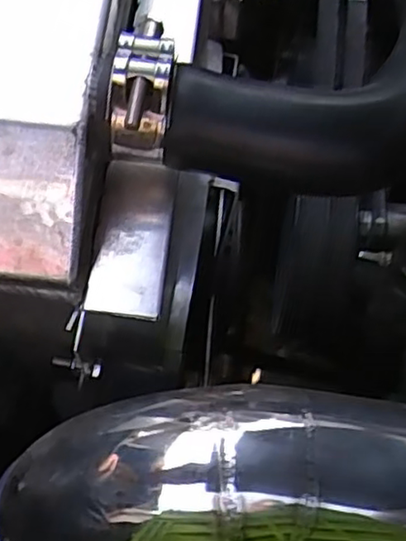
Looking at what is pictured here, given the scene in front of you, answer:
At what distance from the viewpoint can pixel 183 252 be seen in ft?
1.132

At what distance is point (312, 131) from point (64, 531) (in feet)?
0.574

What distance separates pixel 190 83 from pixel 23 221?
8.2 cm

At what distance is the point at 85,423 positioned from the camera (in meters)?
0.244

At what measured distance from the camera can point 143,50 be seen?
238 millimetres

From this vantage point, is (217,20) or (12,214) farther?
(217,20)

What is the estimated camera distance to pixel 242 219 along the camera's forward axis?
0.431m

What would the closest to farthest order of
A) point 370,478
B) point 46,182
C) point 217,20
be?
point 370,478, point 46,182, point 217,20

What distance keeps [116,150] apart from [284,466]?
5.17 inches

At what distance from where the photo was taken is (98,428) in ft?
0.786

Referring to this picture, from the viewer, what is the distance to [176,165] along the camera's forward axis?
0.264 metres

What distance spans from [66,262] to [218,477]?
0.318ft

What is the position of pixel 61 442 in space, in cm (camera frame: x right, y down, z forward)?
(-5.1, 6.2, 24.2)

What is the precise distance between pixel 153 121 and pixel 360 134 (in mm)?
80

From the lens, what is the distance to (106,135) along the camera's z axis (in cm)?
25.5

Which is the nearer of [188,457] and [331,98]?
[188,457]

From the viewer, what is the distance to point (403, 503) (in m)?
0.230

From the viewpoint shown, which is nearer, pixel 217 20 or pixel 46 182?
pixel 46 182

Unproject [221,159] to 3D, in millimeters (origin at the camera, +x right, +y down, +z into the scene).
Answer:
(7, -44, 258)

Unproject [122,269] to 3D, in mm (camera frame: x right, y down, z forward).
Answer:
(-33, -1, 272)

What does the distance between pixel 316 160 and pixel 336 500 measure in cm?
12.4

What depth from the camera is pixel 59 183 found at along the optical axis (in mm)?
243

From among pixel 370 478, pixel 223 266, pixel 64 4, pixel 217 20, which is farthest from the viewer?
pixel 217 20
